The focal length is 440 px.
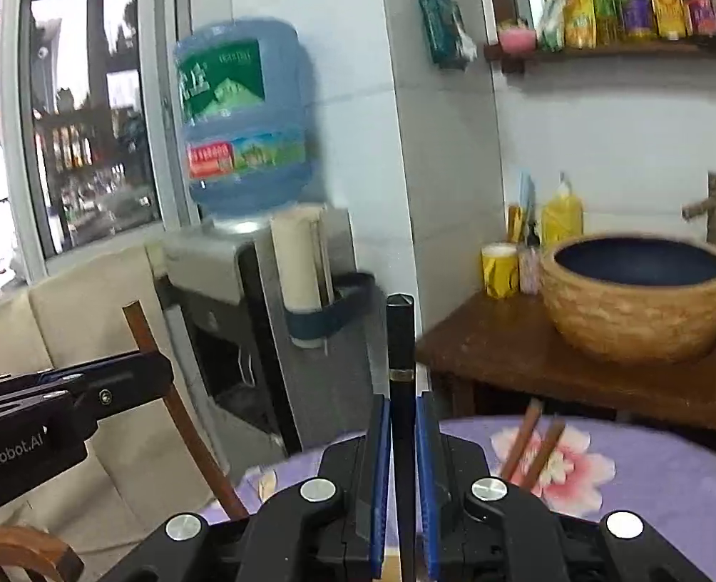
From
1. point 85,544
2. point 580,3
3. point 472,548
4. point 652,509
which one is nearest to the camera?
point 472,548

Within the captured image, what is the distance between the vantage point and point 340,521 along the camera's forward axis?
0.244ft

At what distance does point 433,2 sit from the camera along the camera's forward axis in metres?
0.723

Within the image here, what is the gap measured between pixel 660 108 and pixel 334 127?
71.3cm

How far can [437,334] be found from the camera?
2.794 ft

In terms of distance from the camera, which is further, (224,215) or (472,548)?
(224,215)

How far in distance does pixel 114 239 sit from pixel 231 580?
1008mm

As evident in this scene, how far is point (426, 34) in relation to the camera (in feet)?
2.512

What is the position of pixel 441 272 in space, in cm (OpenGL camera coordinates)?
(17.5, 4.0, -90.5)

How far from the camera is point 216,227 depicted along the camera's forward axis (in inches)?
34.36

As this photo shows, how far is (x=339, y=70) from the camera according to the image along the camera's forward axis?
793 mm

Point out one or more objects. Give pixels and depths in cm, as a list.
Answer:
- black chopstick [400, 341]: 11.4 cm

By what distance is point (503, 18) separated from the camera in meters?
0.868

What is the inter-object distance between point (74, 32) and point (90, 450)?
3.193ft

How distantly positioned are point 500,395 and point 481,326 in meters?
0.145

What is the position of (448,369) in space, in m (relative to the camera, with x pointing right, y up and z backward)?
(0.162, -0.143, -0.774)

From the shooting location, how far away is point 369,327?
3.213 ft

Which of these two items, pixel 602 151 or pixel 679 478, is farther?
pixel 602 151
